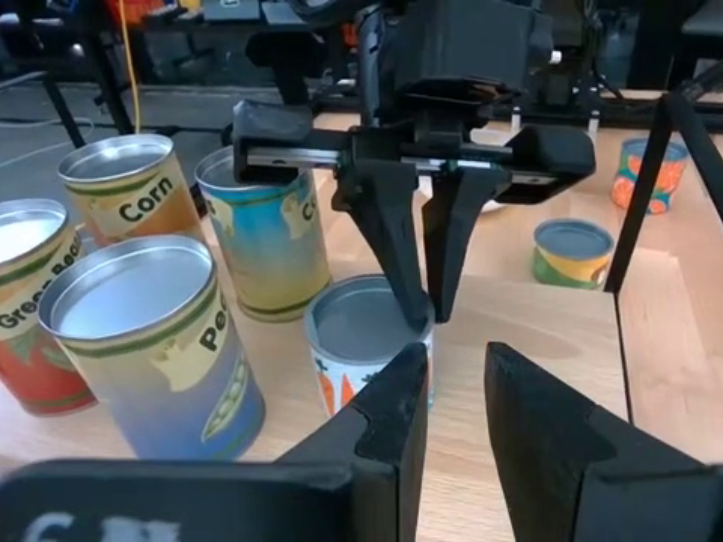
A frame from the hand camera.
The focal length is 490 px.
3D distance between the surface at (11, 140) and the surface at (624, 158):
383 cm
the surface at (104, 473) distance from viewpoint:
4 cm
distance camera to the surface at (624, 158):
46 cm
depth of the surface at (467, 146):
24 cm
